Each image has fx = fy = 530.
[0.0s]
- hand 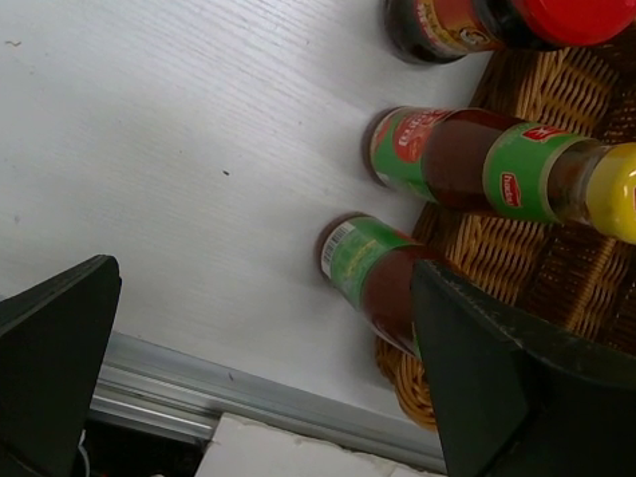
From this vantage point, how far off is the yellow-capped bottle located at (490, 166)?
I'd say 8.7 inches.
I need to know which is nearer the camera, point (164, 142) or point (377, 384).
Point (164, 142) is closest.
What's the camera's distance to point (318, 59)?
Depth: 12.5 inches.
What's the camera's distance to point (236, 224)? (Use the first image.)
It's about 12.9 inches away.
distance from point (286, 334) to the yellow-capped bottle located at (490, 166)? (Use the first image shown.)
I'd say 7.5 inches.
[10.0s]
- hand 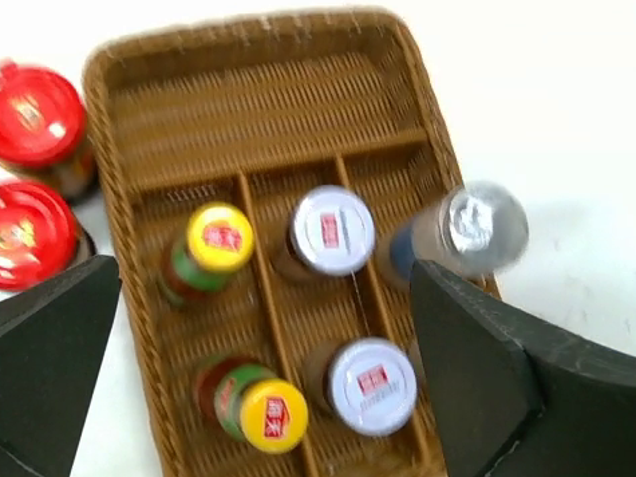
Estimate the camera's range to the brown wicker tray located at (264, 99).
Looks like 19.2 inches.
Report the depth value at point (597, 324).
Around 21.8 inches.
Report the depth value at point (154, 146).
The camera is 17.8 inches from point (154, 146).
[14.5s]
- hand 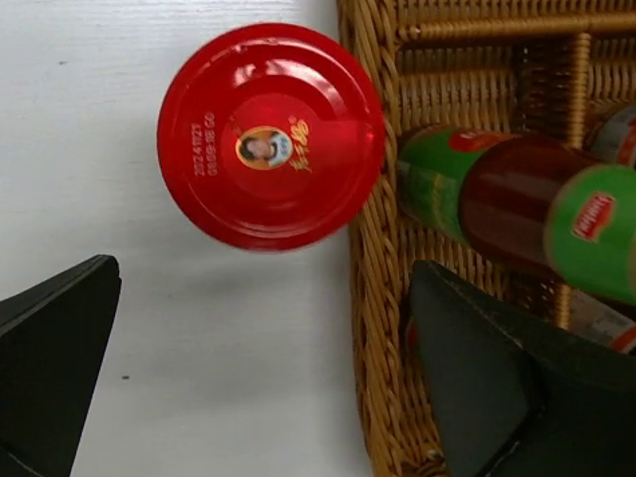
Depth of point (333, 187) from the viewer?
6.1 inches or so.
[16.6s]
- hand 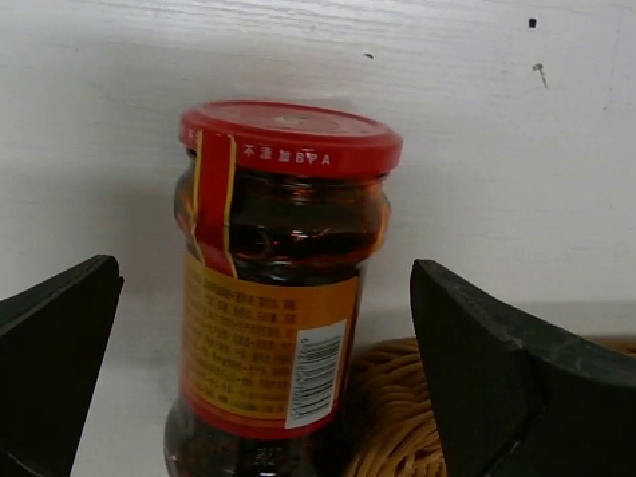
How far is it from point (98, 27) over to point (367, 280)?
Around 5.4 inches.
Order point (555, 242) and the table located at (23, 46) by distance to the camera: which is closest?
The closer one is the table located at (23, 46).
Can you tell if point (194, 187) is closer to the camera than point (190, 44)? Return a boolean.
true
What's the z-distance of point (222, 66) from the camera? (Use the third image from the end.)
18.4 inches.
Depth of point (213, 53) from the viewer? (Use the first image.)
I'd say 11.8 inches.
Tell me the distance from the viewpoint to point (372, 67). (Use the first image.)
It's about 13.0 inches away.
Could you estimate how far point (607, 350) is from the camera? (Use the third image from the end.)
The camera is 3.4 inches from point (607, 350).
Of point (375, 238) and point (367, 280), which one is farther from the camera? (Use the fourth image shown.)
Point (367, 280) sits farther back.
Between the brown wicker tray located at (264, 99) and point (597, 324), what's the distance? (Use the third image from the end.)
Around 15.9 inches, point to point.
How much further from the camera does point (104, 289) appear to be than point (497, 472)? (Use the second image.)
Around 1.7 inches deeper.
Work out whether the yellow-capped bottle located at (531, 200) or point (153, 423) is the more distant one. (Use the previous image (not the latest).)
The more distant is point (153, 423).
